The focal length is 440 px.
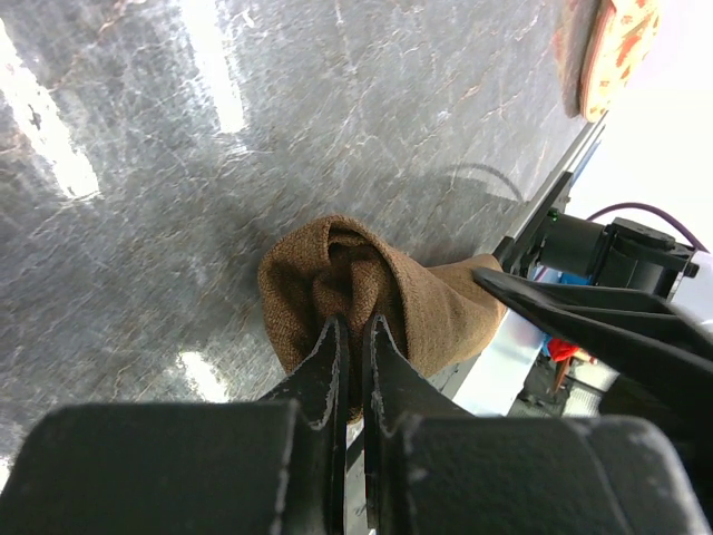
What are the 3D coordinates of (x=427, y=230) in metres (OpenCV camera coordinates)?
(0.037, -0.023, 0.252)

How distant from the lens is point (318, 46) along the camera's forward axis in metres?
0.135

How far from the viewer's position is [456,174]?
259mm

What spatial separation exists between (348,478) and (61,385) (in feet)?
0.260

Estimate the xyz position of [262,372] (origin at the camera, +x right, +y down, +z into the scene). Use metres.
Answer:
(-0.039, 0.040, 0.170)

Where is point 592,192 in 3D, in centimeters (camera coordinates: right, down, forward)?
(40.4, -13.6, 76.4)

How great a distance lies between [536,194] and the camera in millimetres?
448

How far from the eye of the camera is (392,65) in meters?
0.170

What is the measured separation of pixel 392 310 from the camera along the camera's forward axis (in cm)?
14.8

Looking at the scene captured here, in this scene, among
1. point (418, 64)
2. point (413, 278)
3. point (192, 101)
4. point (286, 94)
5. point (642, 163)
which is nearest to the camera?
point (192, 101)

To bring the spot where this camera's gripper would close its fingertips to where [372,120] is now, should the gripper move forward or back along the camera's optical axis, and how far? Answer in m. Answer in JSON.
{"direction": "forward", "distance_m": 0.023}

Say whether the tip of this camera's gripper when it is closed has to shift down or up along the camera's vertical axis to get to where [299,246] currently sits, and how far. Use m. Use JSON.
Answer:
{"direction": "up", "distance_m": 0.026}

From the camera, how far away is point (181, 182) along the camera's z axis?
0.369ft

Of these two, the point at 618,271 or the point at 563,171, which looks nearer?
the point at 618,271

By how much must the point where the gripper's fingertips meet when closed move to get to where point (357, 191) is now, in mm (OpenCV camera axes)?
(-1, -51, 31)

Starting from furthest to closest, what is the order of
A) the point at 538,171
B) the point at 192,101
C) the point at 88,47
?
the point at 538,171 > the point at 192,101 > the point at 88,47

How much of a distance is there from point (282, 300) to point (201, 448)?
10.9 cm

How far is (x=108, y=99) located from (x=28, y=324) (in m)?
0.052

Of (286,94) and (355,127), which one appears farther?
(355,127)

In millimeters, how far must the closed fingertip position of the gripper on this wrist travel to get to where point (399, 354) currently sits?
46

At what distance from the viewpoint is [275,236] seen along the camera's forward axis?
14.9 cm

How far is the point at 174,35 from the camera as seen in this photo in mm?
98

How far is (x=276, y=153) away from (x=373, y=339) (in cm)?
6.6

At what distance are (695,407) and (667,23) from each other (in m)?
0.641

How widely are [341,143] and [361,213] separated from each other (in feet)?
0.119

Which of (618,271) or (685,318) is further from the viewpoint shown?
(618,271)

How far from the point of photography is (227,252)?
0.134 metres
